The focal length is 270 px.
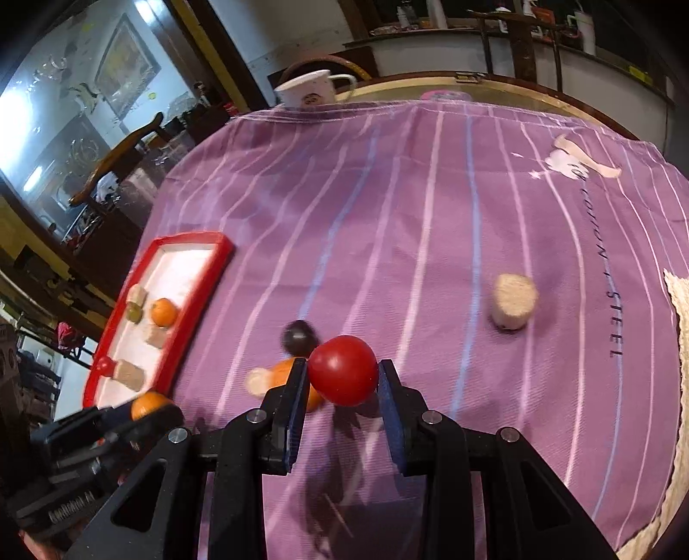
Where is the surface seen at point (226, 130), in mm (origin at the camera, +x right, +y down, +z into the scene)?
(-213, -311, 389)

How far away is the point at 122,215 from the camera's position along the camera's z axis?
58.5 cm

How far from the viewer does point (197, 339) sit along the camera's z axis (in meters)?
0.233

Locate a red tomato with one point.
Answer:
(342, 371)

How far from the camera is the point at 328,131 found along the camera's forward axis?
1.244 feet

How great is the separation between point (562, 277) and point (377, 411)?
0.531 feet

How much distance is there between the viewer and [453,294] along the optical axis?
0.174 m

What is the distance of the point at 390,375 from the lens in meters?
0.104

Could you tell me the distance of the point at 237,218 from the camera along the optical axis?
0.311 metres

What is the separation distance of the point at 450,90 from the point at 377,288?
1.546 ft

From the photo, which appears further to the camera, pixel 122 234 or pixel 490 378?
pixel 122 234

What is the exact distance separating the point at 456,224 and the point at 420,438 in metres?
0.181

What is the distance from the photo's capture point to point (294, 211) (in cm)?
28.0

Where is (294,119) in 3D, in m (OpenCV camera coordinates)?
(-0.081, -0.311, 0.385)

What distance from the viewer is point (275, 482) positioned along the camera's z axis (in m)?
0.144

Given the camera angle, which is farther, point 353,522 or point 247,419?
point 353,522

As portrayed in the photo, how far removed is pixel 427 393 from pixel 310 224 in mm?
190
